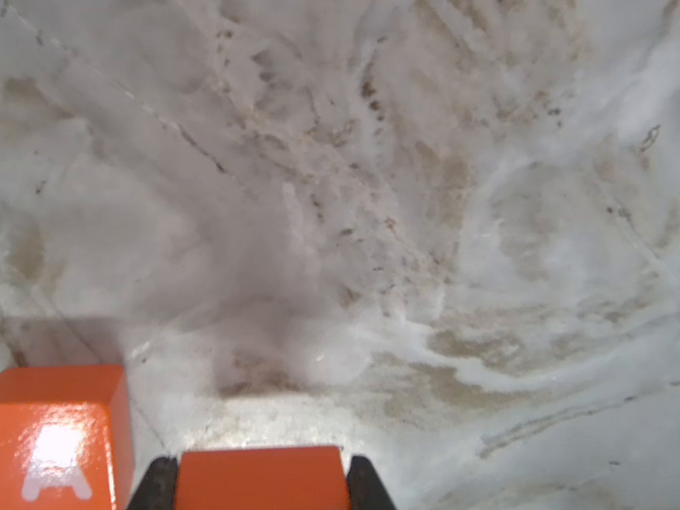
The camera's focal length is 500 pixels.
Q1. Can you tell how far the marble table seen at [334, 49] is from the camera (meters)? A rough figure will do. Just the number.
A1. 0.10

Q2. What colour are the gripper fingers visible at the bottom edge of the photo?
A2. Dark grey or black

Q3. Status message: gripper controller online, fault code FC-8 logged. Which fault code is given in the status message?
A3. FC-8

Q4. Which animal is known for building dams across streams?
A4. The beaver

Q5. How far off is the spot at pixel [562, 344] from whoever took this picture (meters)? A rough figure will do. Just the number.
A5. 0.13

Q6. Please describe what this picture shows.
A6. The picture shows a marbled surface viewed from above, with one orange block at the lower left and another orange object between two dark gripper fingers at the bottom edge.

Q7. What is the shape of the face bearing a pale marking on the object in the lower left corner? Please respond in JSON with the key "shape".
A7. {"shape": "rectangular"}

